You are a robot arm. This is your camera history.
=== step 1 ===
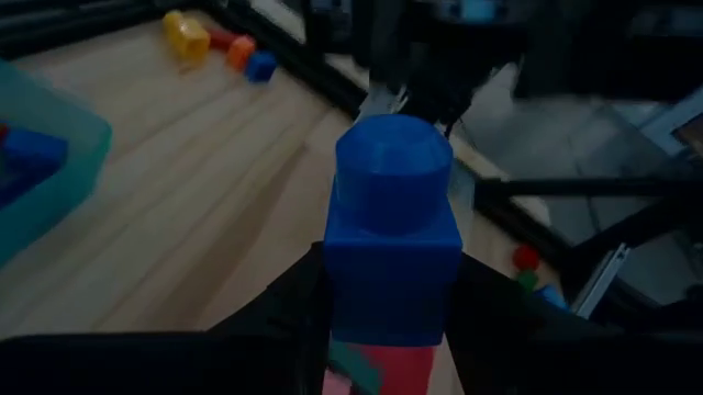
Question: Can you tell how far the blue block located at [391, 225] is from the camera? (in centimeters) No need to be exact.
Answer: 8

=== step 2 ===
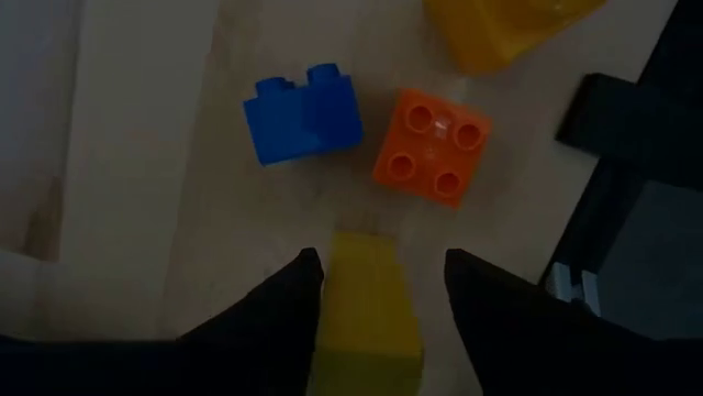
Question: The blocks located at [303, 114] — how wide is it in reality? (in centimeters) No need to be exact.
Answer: 2

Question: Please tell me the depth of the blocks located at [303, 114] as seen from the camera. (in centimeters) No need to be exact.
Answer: 10

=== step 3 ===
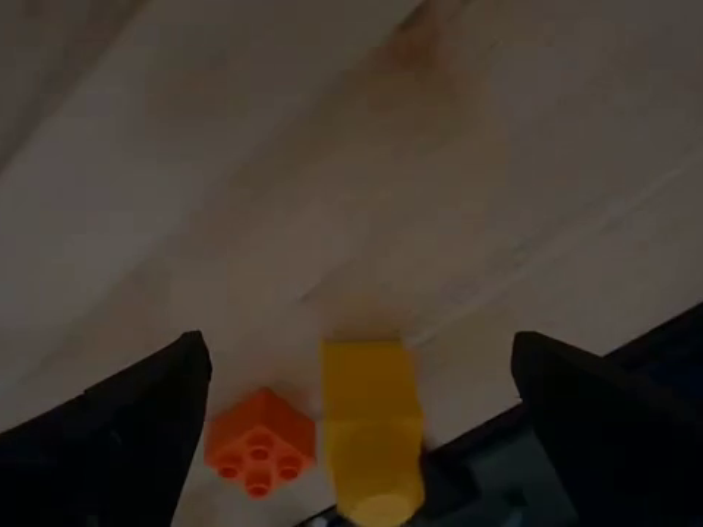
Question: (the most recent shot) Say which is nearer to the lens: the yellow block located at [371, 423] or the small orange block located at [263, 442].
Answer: yellow block

